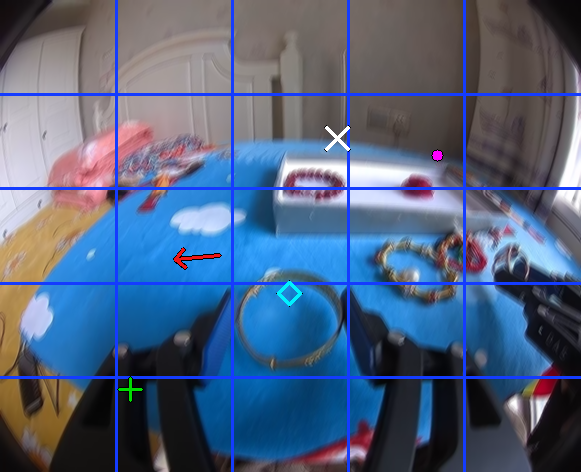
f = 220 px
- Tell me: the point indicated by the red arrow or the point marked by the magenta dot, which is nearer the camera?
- the point indicated by the red arrow
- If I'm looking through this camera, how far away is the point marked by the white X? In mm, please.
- 829 mm
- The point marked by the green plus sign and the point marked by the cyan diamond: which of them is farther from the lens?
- the point marked by the cyan diamond
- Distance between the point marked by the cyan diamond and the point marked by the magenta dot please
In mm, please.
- 936 mm
